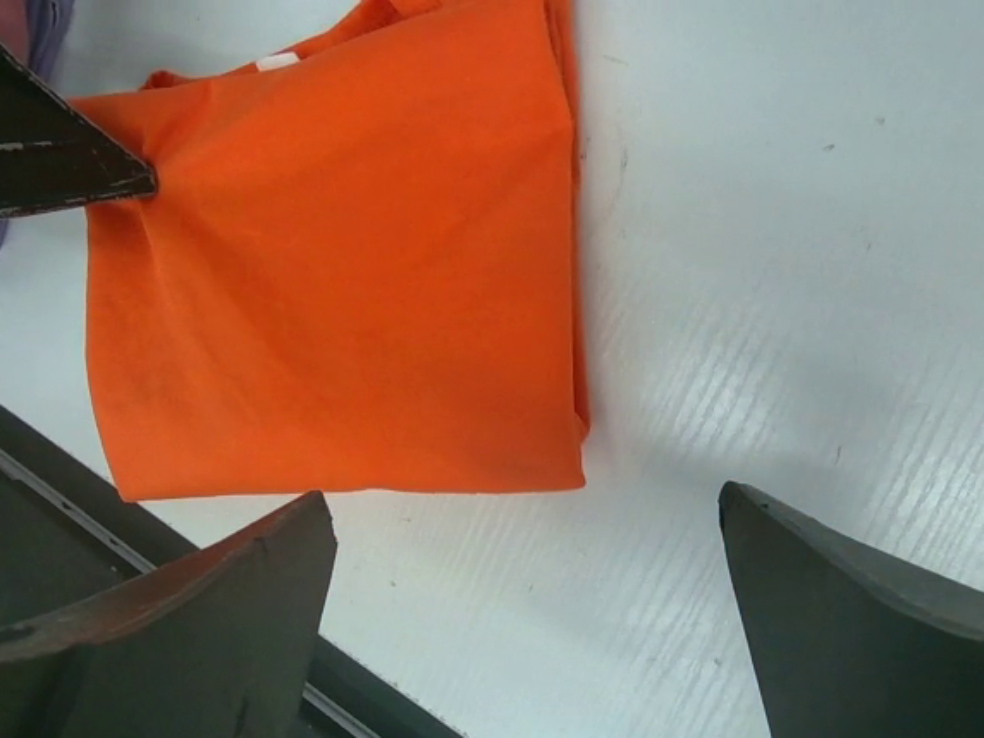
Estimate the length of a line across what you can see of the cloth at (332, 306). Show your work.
Real span ≈ 20.0 cm
Edge pixels: (323, 35), (339, 488)
Apparent span = √((339 − 323)² + (488 − 35)²) = 453 px
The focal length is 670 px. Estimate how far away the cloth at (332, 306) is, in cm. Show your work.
Distance from the camera = focal length × real span ÷ apparent span = 670 × 20.0 ÷ 453 = 29.6 cm
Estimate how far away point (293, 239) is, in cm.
28.8
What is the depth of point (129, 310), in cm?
31.3
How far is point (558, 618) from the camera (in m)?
0.263
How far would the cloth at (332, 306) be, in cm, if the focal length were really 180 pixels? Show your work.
Distance from the camera = focal length × real span ÷ apparent span = 180 × 20.0 ÷ 453 = 7.9 cm
